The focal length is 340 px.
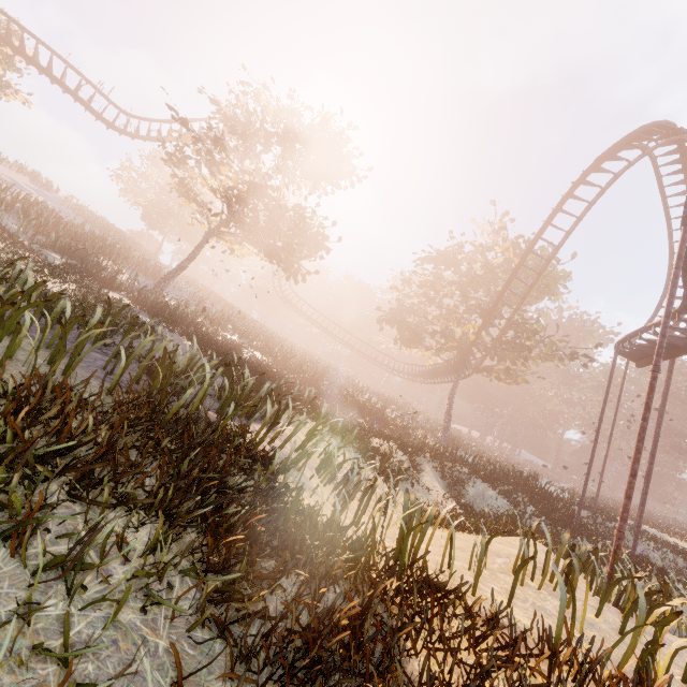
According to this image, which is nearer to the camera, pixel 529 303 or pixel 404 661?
pixel 404 661

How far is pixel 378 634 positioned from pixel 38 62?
3654cm

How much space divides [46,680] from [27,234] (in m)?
23.2

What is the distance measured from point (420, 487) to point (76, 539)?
12.3 m

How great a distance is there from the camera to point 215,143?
17.1 m

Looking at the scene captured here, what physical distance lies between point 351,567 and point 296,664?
1264 mm

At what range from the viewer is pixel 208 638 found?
260 cm

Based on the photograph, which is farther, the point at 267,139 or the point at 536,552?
the point at 267,139

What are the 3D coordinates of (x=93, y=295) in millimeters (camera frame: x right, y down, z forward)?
(-9122, -1746, 12555)

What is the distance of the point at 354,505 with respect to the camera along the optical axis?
816 centimetres

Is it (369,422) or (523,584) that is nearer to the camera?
(523,584)

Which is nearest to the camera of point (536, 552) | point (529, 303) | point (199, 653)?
point (199, 653)

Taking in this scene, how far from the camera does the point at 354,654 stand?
2.81 meters

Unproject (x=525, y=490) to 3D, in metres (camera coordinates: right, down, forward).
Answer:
(8.99, 7.24, 16.97)

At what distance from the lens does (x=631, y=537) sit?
1894cm

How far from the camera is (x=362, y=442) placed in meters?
13.2

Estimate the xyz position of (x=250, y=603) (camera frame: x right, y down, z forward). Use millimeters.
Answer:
(-831, 2330, 3074)

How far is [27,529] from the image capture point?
2.18m

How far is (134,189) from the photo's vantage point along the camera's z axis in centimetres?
5375

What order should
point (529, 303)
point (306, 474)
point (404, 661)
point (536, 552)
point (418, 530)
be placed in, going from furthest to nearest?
point (529, 303) > point (306, 474) > point (536, 552) > point (418, 530) > point (404, 661)

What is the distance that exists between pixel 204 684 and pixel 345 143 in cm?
2305

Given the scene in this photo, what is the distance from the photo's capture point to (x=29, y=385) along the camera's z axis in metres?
3.32

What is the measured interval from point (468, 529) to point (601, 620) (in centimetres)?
481
